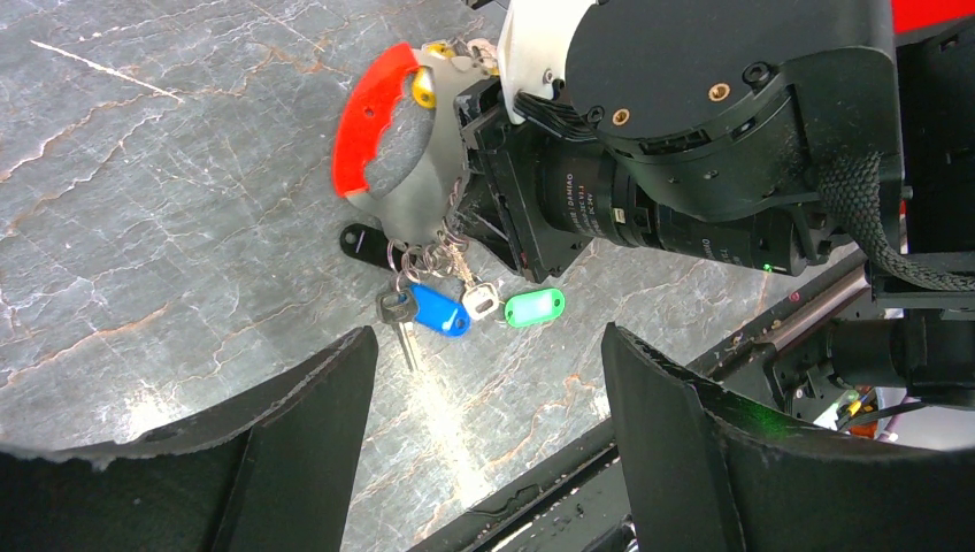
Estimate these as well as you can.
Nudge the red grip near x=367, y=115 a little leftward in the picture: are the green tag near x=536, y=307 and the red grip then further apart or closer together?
Further apart.
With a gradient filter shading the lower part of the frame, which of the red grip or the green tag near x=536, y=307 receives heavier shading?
The green tag.
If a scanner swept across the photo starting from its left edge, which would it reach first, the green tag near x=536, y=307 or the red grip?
The red grip.
